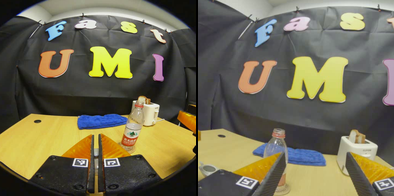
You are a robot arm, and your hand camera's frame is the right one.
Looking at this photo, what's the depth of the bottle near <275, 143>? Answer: Maybe 0.269 metres.
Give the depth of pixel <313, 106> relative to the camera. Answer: Its depth is about 0.708 metres.
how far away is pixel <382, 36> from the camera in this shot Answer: Looks like 0.578 metres.
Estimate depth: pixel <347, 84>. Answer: 0.643 metres, roughly.
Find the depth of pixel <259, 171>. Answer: About 0.094 metres.
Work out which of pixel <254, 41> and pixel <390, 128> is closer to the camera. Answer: Pixel <390, 128>, I think.
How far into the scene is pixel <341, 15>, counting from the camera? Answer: Roughly 0.756 metres.
